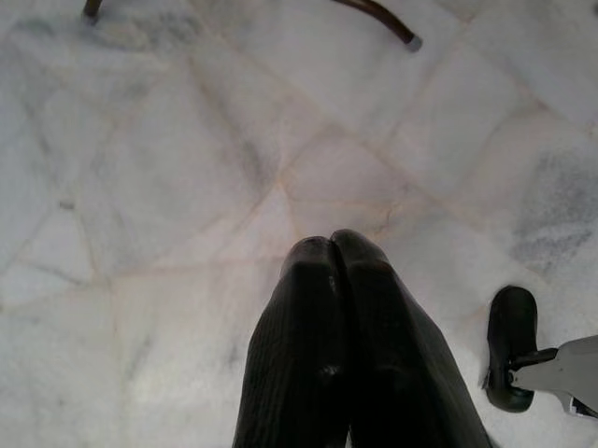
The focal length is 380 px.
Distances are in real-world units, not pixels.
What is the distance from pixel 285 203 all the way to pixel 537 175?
0.435m

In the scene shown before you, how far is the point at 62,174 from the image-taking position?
2.325ft

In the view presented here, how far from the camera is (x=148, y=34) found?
2.391ft

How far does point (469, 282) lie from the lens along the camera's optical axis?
632mm

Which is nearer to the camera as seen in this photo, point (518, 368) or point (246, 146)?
point (518, 368)

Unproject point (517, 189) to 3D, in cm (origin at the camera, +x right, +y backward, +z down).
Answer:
(36.5, -64.2, -5.8)

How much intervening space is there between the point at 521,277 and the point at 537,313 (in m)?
0.062

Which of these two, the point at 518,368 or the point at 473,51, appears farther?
the point at 473,51

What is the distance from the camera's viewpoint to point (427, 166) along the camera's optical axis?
2.145 feet

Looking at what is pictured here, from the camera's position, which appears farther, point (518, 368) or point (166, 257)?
point (166, 257)

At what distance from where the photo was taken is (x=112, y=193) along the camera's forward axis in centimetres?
69.2

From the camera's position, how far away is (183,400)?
0.643 metres

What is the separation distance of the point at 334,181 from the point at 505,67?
362 mm

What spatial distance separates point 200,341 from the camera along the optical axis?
650mm

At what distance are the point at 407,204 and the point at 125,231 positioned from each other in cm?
50.4

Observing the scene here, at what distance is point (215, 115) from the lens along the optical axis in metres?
0.693

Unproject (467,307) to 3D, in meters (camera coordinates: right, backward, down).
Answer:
(0.275, -0.628, 0.140)

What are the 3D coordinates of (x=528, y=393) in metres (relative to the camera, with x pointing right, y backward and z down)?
(0.333, -0.556, 0.251)

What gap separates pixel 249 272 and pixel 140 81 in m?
0.422

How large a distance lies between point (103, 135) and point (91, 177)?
0.274 feet

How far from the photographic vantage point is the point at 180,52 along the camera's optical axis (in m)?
0.714
